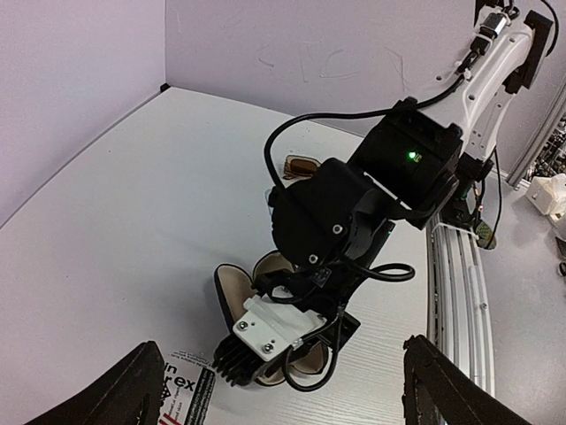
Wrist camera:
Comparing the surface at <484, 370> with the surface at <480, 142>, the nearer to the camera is the surface at <484, 370>.
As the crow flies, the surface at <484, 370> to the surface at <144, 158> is 0.690 m.
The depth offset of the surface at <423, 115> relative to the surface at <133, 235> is -0.204 m.
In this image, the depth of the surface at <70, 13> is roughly 0.394 m.
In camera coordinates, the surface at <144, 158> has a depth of 0.555 m.
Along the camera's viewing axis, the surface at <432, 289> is 0.426 m out.
